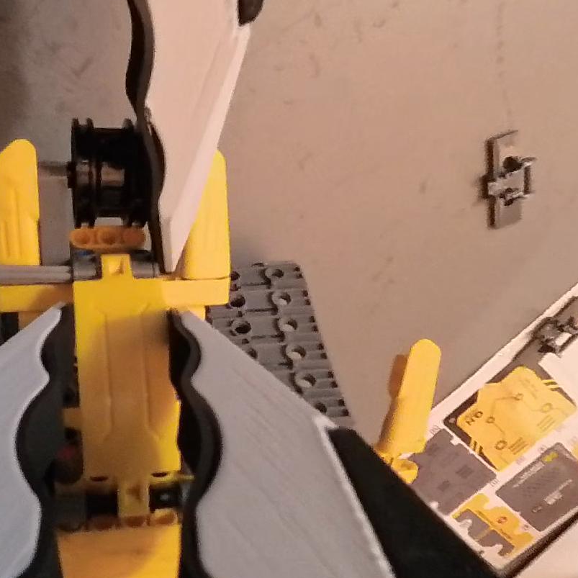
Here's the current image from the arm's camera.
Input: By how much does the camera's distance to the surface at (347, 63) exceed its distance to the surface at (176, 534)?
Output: 0.101 meters farther.
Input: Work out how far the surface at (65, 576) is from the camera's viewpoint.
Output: I'd say 0.134 meters.
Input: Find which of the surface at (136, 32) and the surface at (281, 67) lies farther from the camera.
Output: That would be the surface at (281, 67).
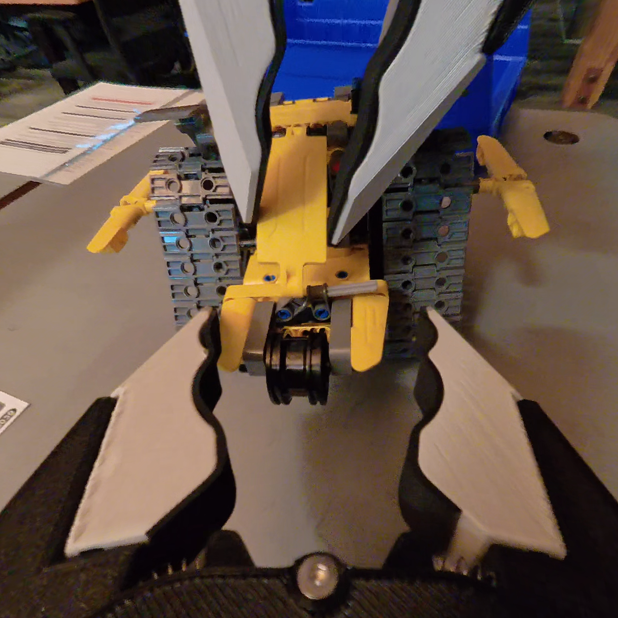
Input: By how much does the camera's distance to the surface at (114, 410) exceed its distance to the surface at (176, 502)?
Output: 0.022 meters farther.
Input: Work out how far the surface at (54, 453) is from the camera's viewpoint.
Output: I'd say 0.075 meters.
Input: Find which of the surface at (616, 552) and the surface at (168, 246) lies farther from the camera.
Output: That would be the surface at (168, 246).
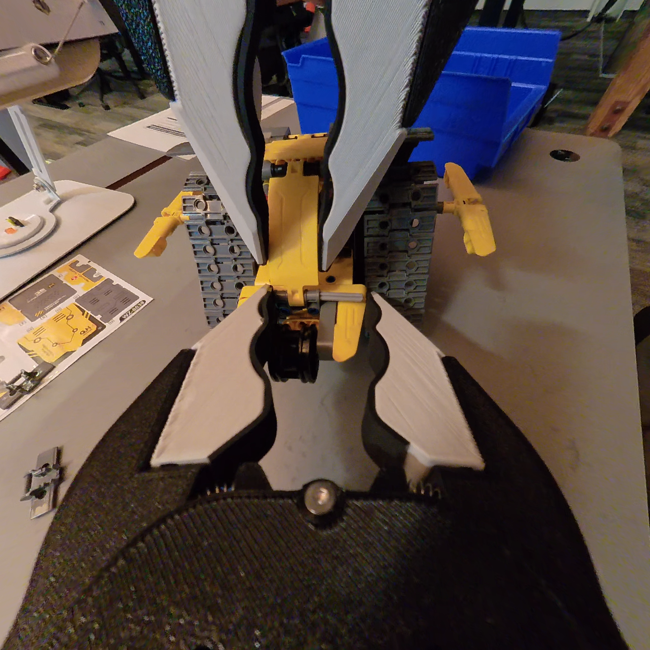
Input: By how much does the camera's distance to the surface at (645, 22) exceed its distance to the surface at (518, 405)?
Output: 2.105 meters farther.
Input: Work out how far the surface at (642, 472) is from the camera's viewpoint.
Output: I'd say 0.155 meters.
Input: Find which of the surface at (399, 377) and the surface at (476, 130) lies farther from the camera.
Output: That would be the surface at (476, 130).
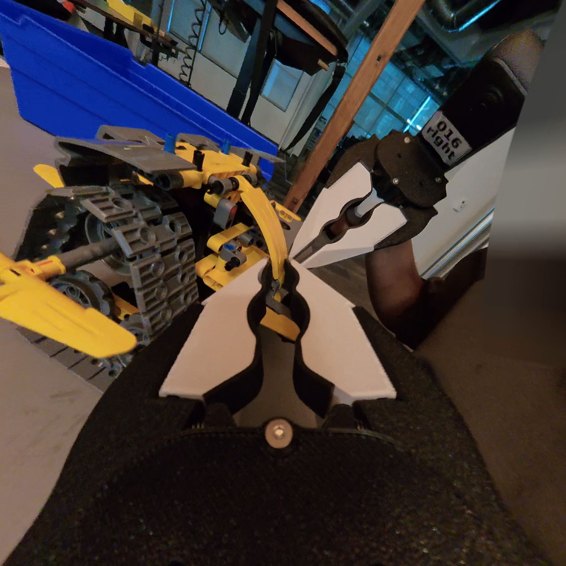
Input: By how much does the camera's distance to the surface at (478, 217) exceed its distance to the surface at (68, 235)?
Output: 2.484 meters farther.
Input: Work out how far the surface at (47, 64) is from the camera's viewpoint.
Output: I'd say 0.242 meters.
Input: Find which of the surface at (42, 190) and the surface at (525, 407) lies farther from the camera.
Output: That would be the surface at (42, 190).
